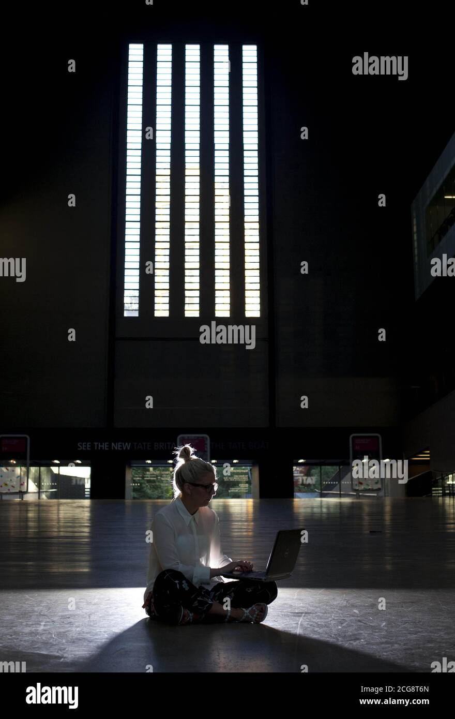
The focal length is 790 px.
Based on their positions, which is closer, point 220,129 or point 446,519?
point 446,519

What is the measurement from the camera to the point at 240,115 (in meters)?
37.7

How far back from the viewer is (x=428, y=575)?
23.2ft

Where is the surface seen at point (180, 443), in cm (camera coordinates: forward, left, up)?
(3000, 180, -319)

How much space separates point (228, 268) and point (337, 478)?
36.6 ft

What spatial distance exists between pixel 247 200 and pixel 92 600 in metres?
32.9

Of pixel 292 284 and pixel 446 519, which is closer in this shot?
pixel 446 519

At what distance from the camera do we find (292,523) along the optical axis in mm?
14648

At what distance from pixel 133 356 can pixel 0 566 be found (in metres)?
28.3

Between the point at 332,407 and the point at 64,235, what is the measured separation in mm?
14738

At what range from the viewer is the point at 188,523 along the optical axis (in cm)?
495

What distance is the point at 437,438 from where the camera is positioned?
32156 millimetres

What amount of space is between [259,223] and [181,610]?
33.5 meters

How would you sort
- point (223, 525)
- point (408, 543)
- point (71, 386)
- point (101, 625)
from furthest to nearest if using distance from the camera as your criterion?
point (71, 386), point (223, 525), point (408, 543), point (101, 625)

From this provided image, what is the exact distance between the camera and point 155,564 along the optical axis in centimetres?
498

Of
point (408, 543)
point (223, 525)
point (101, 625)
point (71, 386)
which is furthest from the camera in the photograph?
point (71, 386)

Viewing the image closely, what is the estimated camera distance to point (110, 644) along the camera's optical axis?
424 centimetres

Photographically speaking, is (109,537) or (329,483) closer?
(109,537)

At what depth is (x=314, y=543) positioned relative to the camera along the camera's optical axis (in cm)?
1051

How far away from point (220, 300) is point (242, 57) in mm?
12077

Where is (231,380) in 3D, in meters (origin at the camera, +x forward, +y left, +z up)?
(36.28, -0.20, -0.96)

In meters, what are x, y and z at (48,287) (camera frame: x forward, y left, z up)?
(36.31, 8.21, 3.31)

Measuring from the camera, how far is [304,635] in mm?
4449
